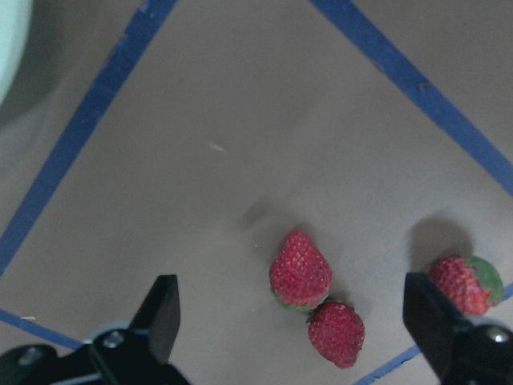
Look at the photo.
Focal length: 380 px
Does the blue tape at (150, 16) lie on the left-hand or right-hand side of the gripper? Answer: left
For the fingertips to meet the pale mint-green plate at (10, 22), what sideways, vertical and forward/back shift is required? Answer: left by 92mm, up by 99mm, back by 22mm
